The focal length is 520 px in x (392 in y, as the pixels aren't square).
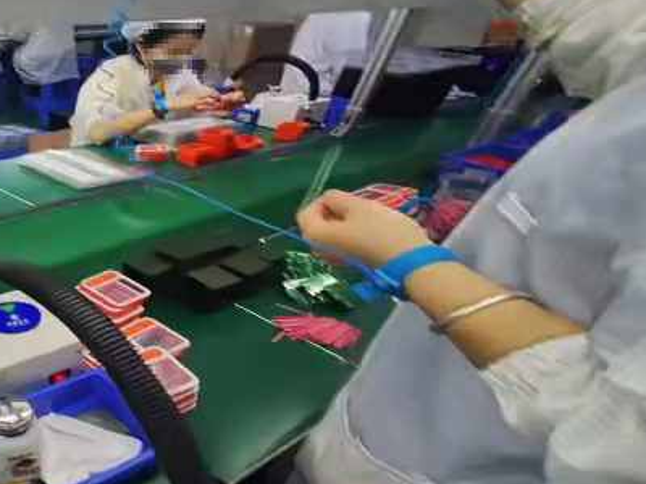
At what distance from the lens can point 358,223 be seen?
43.9cm

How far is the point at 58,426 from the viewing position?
1.437ft

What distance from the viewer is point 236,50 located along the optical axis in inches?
173.00

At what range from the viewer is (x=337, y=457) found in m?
0.537

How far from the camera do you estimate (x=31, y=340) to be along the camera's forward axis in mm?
447

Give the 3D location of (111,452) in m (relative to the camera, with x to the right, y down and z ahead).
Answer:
(-0.183, 0.273, 0.456)

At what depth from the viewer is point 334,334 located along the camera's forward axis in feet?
2.535

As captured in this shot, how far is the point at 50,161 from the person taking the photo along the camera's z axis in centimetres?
118.5

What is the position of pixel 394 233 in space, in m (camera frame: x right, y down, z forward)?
(0.044, -0.006, 0.434)

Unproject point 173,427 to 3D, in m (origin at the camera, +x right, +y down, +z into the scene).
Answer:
(-0.080, 0.151, 0.306)

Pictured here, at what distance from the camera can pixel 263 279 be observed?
788mm

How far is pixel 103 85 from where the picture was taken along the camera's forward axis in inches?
56.44
